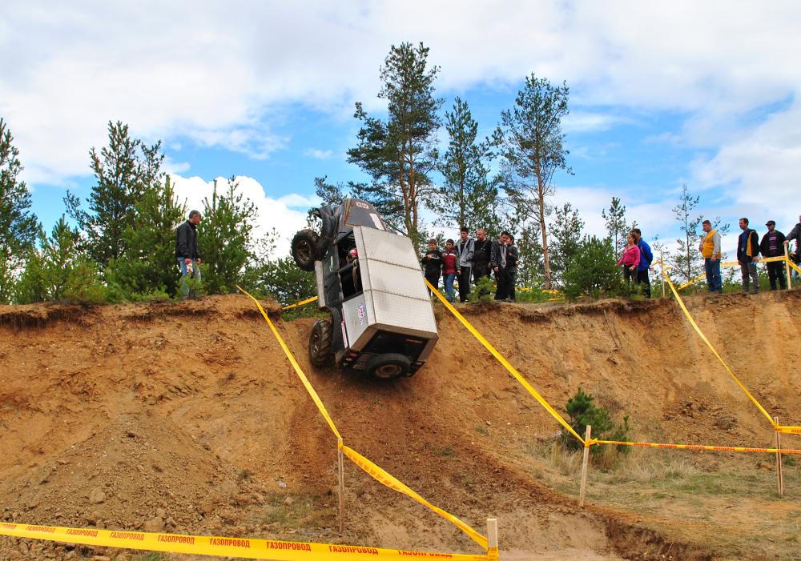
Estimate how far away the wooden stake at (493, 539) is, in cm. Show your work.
Opposite edges: (492, 518), (492, 560)
True size ≈ 33.2 cm
Apparent size = 560 - 518 = 42 px
Focal length ≈ 660 px
Distance from the camera = focal length * true size / apparent size = 660 * 33.2 / 42 = 521.7 cm
